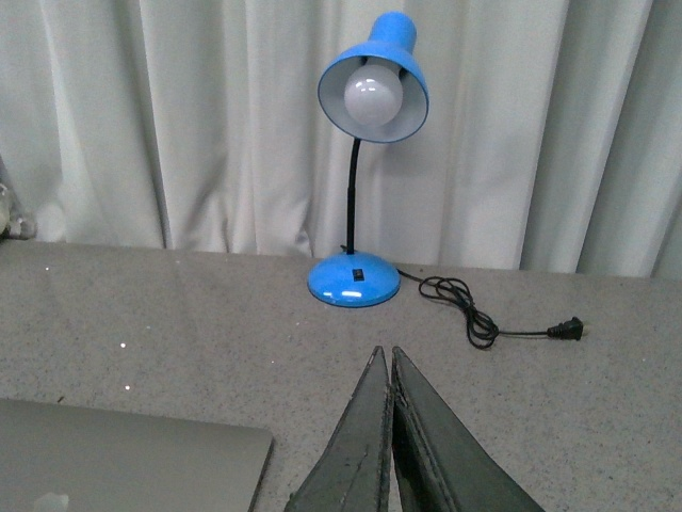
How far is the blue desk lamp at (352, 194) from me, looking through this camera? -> I'd estimate 61.4 cm.
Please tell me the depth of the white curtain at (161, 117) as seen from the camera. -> It's roughly 63.2 cm from the lens.
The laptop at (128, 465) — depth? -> Estimated at 35.8 cm.
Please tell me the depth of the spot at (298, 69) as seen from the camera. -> Roughly 58.0 cm from the viewpoint.
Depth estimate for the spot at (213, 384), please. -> It's about 46.1 cm away.
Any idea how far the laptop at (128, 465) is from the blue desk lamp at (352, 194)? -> ~42.1 cm
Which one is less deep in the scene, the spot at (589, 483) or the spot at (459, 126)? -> That would be the spot at (589, 483).
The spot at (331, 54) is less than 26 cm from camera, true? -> No
